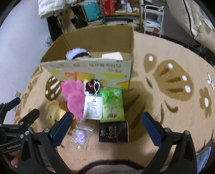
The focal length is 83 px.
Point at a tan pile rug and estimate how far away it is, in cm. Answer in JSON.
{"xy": [167, 107], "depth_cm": 17.0}
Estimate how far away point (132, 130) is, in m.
0.17
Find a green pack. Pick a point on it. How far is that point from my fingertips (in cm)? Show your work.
Where the fingertips would meet: at (107, 111), depth ~ 12.9 cm
Green pack: at (112, 105), depth ~ 17.5 cm
Forward = object depth - fingertip depth = 17.5 - 12.9 = 4.6 cm
Right of the fingertips ~ 1.0 cm
Down from the fingertips ~ 0.0 cm
Straight-line distance = sqrt(forward**2 + right**2 + down**2) = sqrt(4.6**2 + 1.0**2 + 0.0**2) = 4.7 cm
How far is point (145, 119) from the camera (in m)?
0.09
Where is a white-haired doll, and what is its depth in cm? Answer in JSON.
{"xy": [77, 53], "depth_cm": 22.7}
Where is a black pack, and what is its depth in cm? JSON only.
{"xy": [114, 132], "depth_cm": 15.6}
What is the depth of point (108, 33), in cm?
20.6
